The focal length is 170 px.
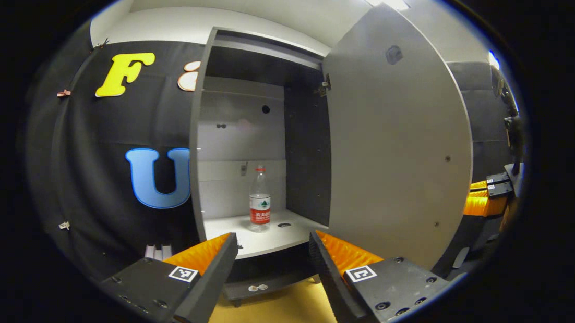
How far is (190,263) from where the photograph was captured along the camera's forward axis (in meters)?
0.081

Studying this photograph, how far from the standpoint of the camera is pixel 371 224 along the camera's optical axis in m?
0.352

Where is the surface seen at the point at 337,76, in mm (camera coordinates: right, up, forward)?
(154, 282, 419)

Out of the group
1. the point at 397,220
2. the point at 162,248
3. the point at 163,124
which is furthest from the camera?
the point at 163,124

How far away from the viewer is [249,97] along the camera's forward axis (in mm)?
620

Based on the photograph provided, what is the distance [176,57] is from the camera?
0.604m

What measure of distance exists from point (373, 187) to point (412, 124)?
186mm

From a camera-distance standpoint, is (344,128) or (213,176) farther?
(213,176)

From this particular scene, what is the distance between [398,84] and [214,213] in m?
0.722

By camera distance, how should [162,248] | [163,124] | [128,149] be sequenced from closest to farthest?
1. [162,248]
2. [128,149]
3. [163,124]

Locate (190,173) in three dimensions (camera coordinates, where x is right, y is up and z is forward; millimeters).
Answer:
(-168, -25, 256)

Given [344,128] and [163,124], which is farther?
[163,124]

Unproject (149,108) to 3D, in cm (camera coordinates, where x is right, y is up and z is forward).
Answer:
(-63.3, 27.8, 53.8)

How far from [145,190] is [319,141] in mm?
747

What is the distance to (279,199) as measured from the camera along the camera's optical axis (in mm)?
700

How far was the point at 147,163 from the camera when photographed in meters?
0.534

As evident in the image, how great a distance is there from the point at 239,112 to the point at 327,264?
2.053 feet

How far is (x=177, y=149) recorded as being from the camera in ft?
2.061

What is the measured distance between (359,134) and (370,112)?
0.229 ft

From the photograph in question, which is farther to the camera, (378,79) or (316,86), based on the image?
(316,86)

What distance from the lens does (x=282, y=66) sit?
0.453m

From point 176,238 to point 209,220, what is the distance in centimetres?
30.2

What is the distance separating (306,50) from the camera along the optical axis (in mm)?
415
